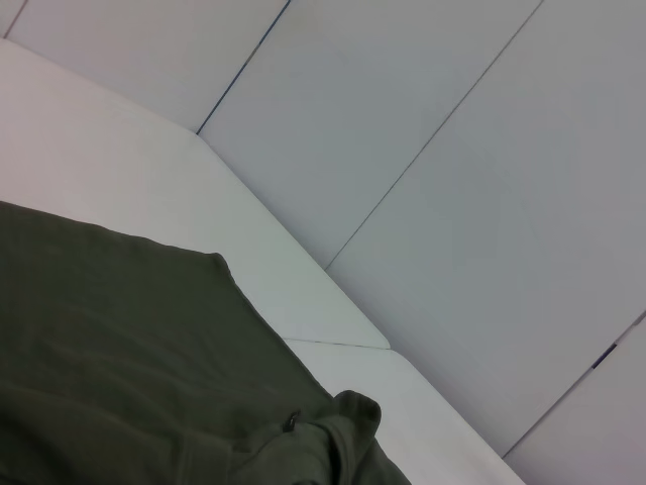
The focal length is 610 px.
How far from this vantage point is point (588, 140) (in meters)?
0.847

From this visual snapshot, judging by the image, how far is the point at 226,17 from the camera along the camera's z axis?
42.18 inches

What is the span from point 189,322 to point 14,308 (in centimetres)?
16.4

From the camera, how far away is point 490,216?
899 millimetres

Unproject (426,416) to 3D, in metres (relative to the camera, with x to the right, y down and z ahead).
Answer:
(0.131, 0.202, 0.736)

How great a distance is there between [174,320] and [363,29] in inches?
28.08

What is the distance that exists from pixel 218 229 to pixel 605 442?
558 mm

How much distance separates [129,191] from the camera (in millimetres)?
704

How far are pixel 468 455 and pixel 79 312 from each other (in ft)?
1.619

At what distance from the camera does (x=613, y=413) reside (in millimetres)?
780

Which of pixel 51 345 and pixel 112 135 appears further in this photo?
pixel 112 135

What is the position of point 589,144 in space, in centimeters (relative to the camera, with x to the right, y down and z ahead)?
(37.3, -13.9, 84.6)

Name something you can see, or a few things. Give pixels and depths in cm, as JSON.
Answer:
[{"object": "shirt", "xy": [152, 365], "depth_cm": 42.8}]

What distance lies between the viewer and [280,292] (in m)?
0.756

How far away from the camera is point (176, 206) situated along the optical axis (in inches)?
30.11

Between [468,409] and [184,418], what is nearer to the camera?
[184,418]

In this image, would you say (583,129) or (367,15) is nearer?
(583,129)

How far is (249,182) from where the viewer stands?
1.121 m
